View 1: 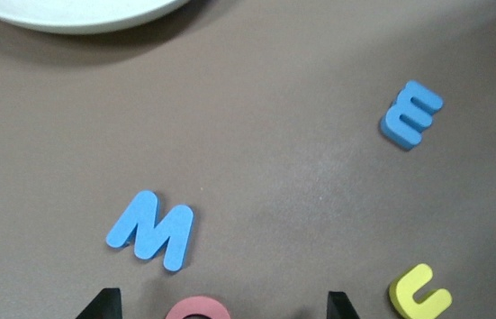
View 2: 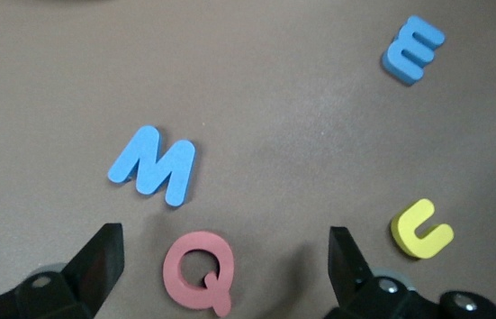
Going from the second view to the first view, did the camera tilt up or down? up
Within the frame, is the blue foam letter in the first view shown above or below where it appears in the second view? below
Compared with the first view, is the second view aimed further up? no
